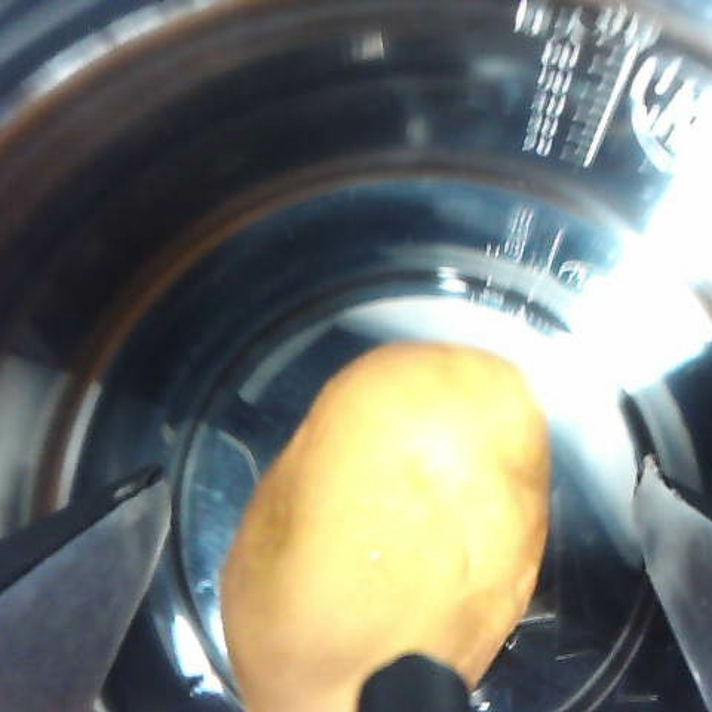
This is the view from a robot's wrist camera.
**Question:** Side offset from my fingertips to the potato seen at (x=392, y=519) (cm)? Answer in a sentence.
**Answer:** The TCP must translate sideways to align with the potato seen at (x=392, y=519), by 0.2 cm to the left.

